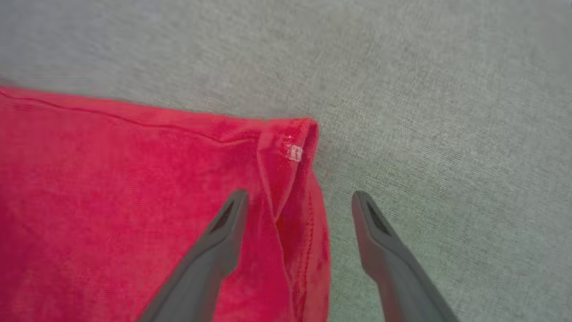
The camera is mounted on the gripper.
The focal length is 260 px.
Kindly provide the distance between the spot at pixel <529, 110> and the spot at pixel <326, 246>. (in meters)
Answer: About 0.148 m apart.
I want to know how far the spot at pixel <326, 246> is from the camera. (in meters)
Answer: About 0.129 m from the camera.
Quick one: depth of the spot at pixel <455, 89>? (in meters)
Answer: 0.148 m, roughly.
